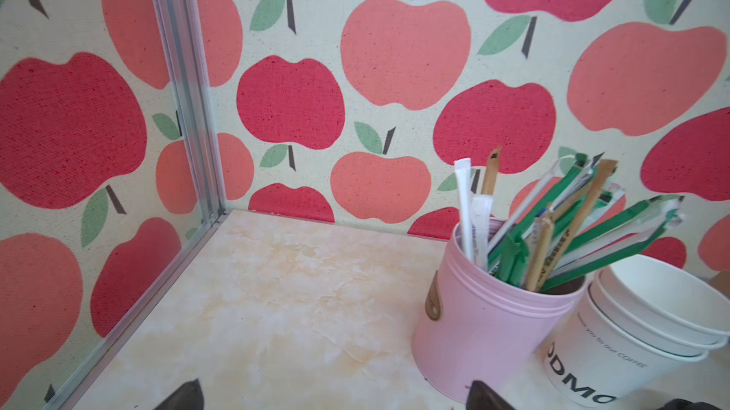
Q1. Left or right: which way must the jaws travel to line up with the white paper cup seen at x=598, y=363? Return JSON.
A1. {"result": "right"}

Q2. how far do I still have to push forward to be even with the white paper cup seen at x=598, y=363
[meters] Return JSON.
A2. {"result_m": 0.117}

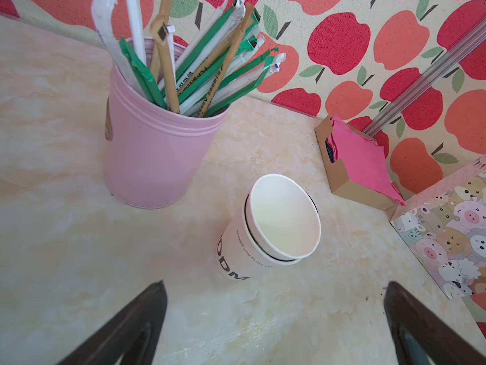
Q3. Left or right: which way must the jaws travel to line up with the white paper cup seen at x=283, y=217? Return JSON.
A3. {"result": "right"}

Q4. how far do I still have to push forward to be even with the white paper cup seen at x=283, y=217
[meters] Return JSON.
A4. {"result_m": 0.141}

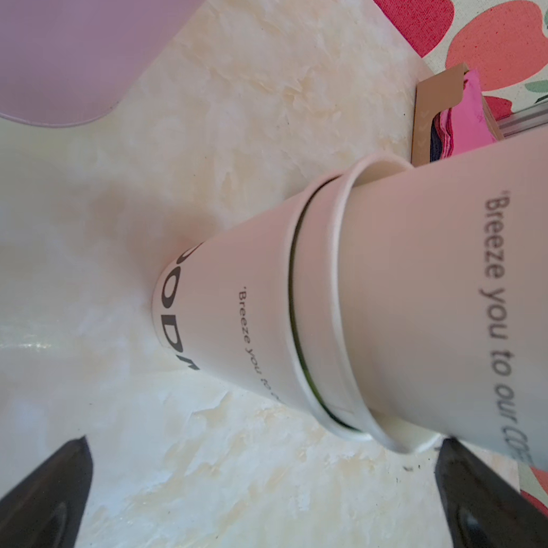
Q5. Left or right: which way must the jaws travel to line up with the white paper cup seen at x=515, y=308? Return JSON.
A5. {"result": "right"}

